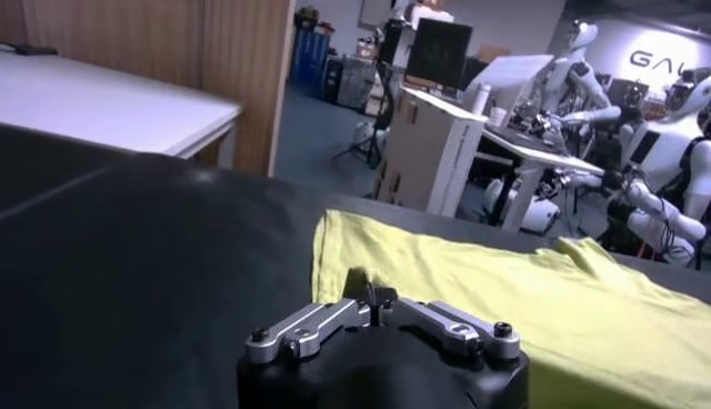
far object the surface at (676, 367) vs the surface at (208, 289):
the surface at (676, 367)
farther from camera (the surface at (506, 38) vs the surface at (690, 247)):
the surface at (506, 38)
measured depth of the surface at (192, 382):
0.24 meters
